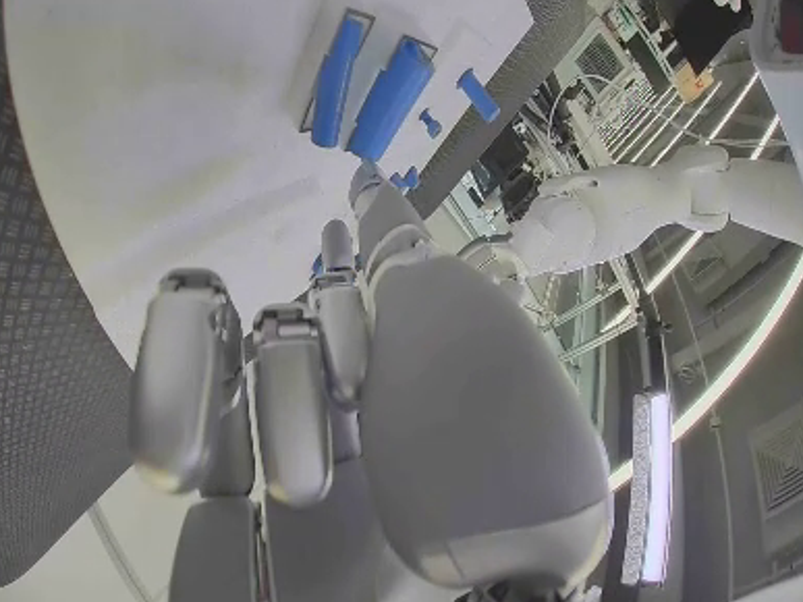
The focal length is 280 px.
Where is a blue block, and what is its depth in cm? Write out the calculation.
Position in the image: (397, 88)
Endpoints: (356, 155), (421, 49)
Span in pixels = sqrt((421 - 356)**2 + (155 - 49)**2) = 124 px
True span ~ 6.4 cm
Depth = focal length * true span / span in pixels = 280 * 6.4 / 124 = 14.5 cm
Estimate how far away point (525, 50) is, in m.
0.31
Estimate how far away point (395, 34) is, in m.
0.12
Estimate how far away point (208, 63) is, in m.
0.07
